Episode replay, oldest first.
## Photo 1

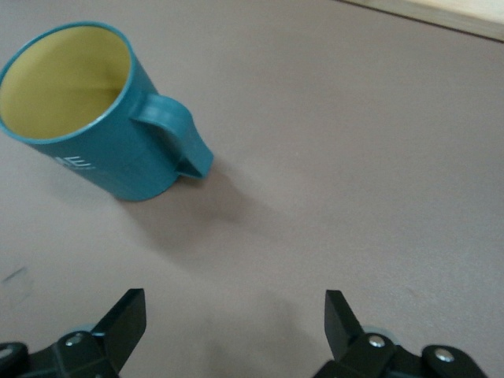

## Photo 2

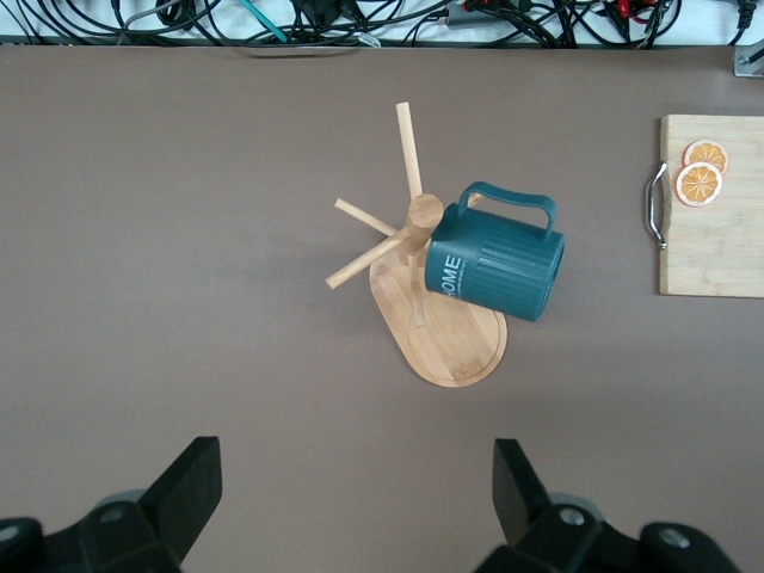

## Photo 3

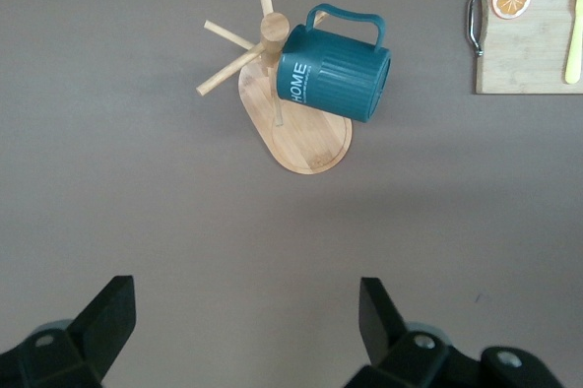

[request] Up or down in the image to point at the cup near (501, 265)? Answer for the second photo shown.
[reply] up
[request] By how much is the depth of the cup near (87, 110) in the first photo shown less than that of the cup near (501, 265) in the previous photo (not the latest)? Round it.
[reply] 13cm
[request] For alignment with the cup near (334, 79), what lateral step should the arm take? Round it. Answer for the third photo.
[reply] 7cm to the right
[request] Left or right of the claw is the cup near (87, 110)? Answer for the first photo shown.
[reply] left
